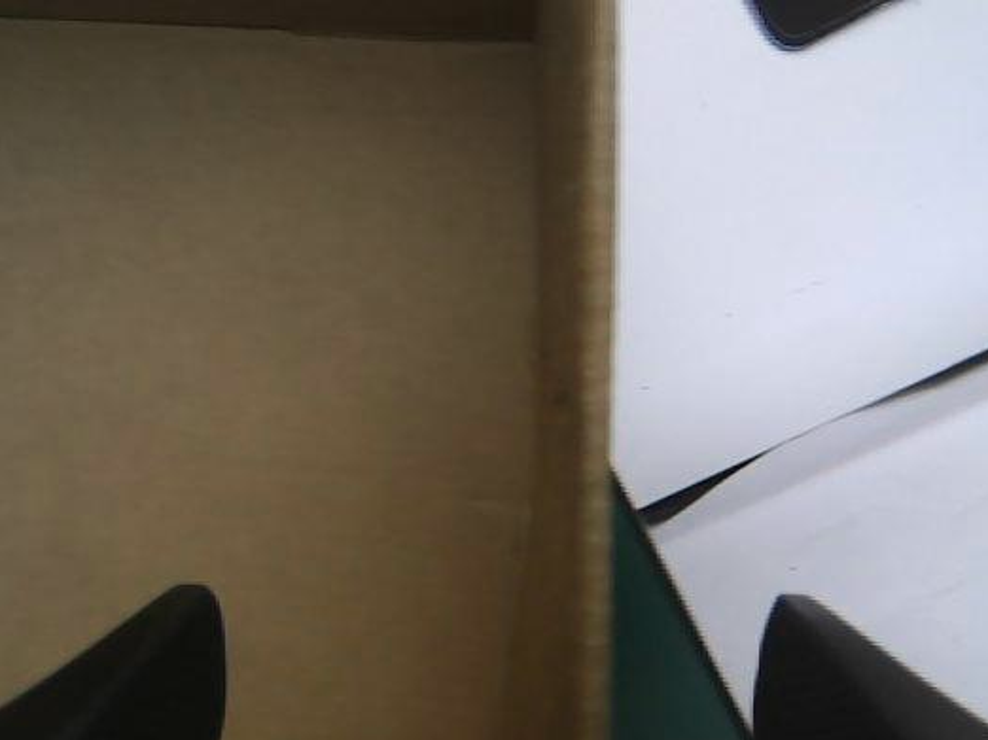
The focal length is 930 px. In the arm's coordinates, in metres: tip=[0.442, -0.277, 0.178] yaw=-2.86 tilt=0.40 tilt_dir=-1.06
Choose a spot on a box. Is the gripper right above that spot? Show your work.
Box: at (245, 279)
Spot straight below the gripper: (525, 557)
Gap right in the picture ≈ -0.070 m
Gap up in the picture ≈ 0.067 m
Picture right, in the arm's axes = (cos(yaw), sin(yaw)) = (cos(-2.86), sin(-2.86)) = (-0.961, -0.278)
Picture up, in the arm's axes = (-sin(yaw), cos(yaw)) = (0.278, -0.961)
Move = gap right × picture right + gap up × picture up = -0.070 × (-0.961, -0.278) + 0.067 × (0.278, -0.961) = (0.086, -0.045) m
New position = tip + move = (0.442, -0.277) + (0.086, -0.045) = (0.528, -0.322) m
Distance to move = √(0.086² + (-0.045)²) = 0.097 m
Lined up (within 0.02 m)? 0.097 ≥ 0.02, so no
